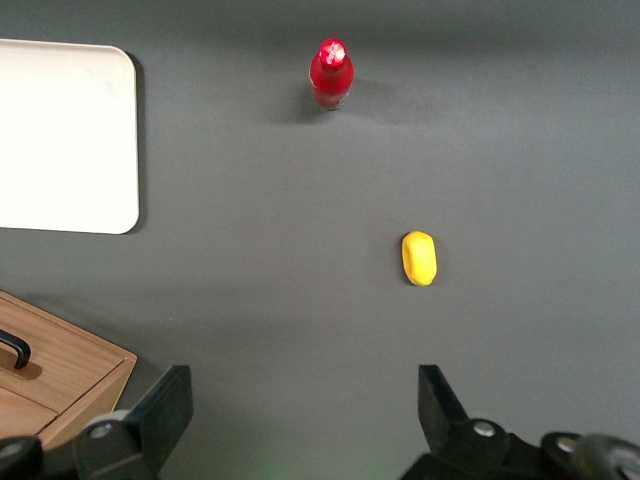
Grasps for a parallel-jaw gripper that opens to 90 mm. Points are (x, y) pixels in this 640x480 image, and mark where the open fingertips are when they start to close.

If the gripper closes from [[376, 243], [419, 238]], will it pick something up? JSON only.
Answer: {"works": false, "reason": "finger_hits_object"}

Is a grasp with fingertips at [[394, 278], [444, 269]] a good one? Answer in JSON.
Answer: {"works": true}

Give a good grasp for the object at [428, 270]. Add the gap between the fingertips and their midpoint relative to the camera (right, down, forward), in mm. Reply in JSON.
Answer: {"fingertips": [[395, 259], [438, 253]], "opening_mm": 64, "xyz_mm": [139, 24, 580]}

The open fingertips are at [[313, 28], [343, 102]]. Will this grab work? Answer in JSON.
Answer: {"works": true}

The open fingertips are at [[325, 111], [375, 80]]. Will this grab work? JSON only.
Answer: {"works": false, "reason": "misses"}

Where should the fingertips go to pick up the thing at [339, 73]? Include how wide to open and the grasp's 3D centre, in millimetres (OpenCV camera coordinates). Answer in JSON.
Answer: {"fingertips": [[301, 50], [360, 83]], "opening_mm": 72, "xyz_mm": [7, -186, 412]}

